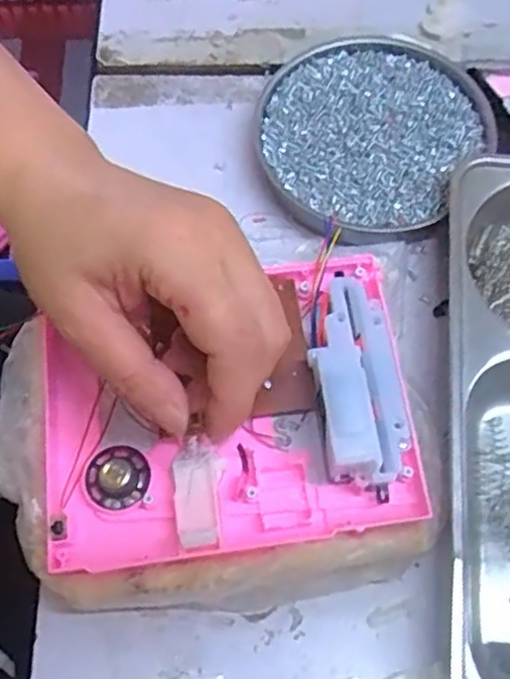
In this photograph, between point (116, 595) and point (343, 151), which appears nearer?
point (116, 595)

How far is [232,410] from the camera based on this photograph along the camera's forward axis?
0.249m

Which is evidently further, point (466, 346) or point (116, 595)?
point (466, 346)

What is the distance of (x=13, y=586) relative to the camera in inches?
15.25

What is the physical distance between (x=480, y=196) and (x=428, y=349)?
0.088 meters

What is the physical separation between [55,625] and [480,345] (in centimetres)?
23.7

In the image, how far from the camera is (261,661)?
30.5cm

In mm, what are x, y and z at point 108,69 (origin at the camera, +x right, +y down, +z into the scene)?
(-93, -172, 447)

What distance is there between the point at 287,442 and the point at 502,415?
0.115m

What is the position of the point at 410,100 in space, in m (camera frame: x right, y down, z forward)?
(0.094, -0.145, 0.416)

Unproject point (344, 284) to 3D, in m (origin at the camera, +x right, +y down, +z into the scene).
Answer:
(0.042, -0.026, 0.322)

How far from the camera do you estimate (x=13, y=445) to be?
31.3 cm

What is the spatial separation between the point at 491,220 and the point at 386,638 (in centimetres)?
22.6

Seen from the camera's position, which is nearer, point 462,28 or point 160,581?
point 160,581

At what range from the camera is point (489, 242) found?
377 mm

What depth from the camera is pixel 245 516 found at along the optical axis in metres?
0.302

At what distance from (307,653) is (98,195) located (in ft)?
0.714

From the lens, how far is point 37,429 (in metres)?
0.309

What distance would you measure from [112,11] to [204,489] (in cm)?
33.4

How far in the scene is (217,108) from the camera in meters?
0.438

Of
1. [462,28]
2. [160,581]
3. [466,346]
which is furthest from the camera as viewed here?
[462,28]

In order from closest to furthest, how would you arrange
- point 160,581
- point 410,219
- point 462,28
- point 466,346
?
point 160,581, point 466,346, point 410,219, point 462,28

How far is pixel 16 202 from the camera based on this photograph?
0.265 meters
